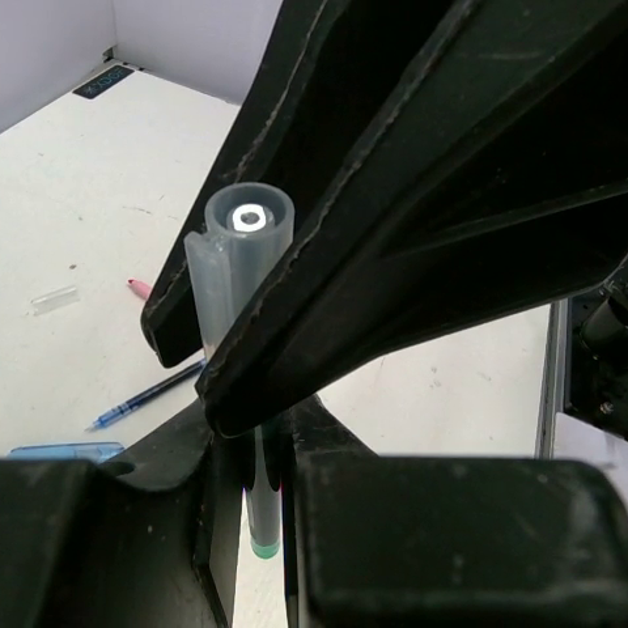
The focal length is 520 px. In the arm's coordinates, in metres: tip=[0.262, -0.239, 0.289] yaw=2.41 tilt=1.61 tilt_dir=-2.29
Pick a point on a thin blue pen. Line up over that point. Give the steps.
Thin blue pen: pixel (109, 418)
Spot straight below the gripper: (226, 601)
Offset right in the image ~ -0.108 m
Offset up in the image ~ 0.130 m
Image right, in the arm's axes = (cos(yaw), sin(yaw)) = (cos(2.41), sin(2.41)) = (-0.744, 0.668)
Image up, in the arm's axes = (-sin(yaw), cos(yaw)) = (-0.668, -0.744)
Move = offset right * image right + offset up * image up = -0.108 * (-0.744, 0.668) + 0.130 * (-0.668, -0.744) = (-0.006, -0.169) m
Target = tip + move = (0.262, -0.239) + (-0.006, -0.169) = (0.256, -0.408) m
Distance to move = sqrt((-0.006)**2 + (-0.169)**2) = 0.169 m
Lined up already (within 0.02 m)? 0.169 >= 0.02, so no
